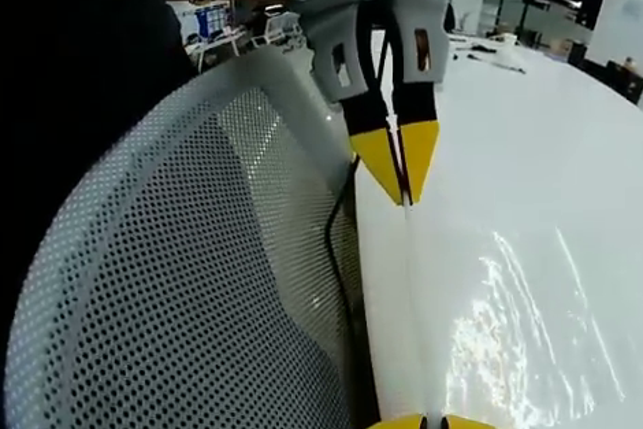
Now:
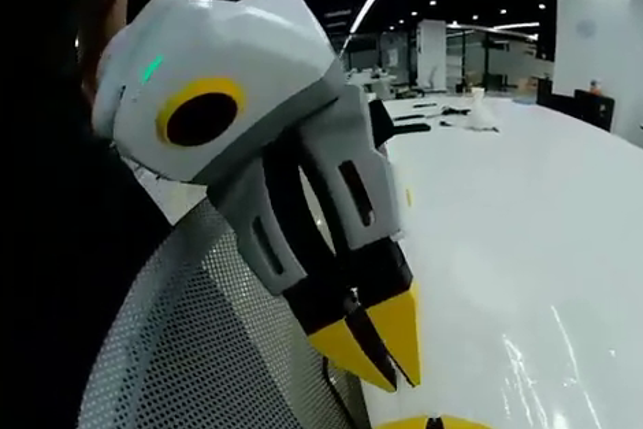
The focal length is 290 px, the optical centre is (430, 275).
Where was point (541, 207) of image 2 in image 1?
[558, 142]
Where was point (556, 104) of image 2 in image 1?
[587, 68]
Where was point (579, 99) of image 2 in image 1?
[611, 70]
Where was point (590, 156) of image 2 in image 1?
[612, 118]
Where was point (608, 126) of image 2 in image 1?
[635, 101]
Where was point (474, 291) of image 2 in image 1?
[485, 192]
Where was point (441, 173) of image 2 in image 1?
[464, 95]
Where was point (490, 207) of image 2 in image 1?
[509, 130]
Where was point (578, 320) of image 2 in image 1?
[582, 240]
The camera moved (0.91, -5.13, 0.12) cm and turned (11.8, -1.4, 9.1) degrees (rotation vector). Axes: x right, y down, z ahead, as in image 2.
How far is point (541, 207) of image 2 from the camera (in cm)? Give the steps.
In image 1: (558, 142)
Lens distortion: too large to triangulate
Depth by eye ≈ 43.9 cm
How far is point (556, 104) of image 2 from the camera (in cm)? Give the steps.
In image 1: (587, 68)
Lens distortion: too large to triangulate
Depth by eye ≈ 229.1 cm
